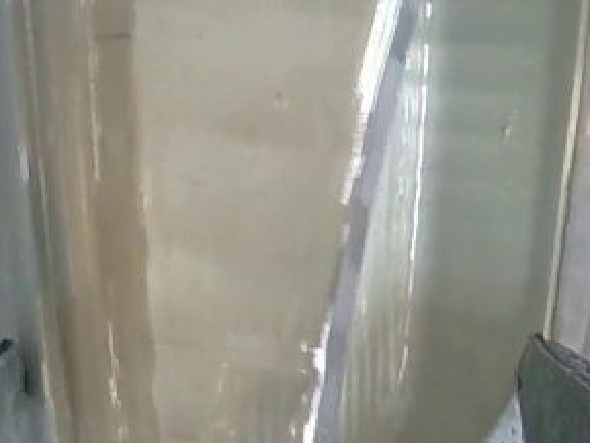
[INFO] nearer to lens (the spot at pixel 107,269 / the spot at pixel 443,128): the spot at pixel 107,269
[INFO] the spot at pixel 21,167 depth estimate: 0.14m
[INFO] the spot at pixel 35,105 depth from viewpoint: 0.13m
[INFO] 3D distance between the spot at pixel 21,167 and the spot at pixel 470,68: 0.25m
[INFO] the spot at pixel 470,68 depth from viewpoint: 0.36m
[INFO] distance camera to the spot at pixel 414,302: 0.39m
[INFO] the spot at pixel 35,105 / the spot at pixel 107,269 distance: 0.03m
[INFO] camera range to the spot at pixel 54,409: 0.14m
